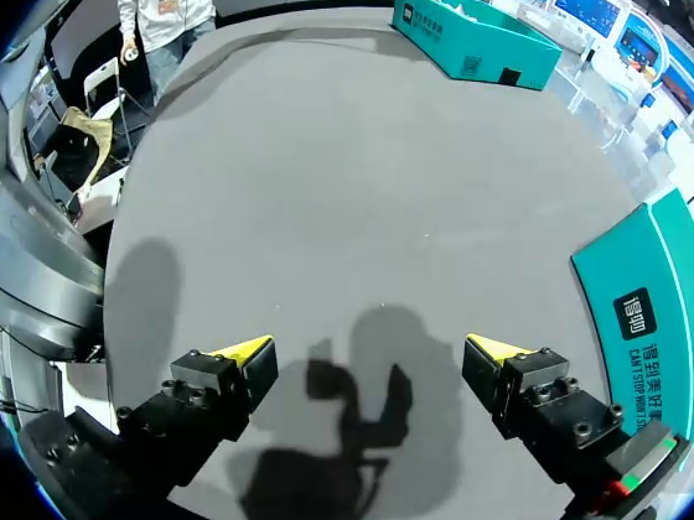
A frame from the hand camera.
Ranking the point at x=263, y=243 and the point at x=388, y=358 by distance from the camera, which comes out farther?
=> The point at x=263, y=243.
Ranking the point at x=410, y=409 and the point at x=519, y=128 by distance from the camera, which comes out farther?
=> The point at x=519, y=128.
Ranking the point at x=367, y=383 and the point at x=482, y=249 by distance from the camera, which comes out farther?
=> The point at x=482, y=249.
What's the depth to the point at x=304, y=409?
=> 20 cm.
Length of the straight line joining the point at x=482, y=249 and the point at x=388, y=358?
=> 16 cm.
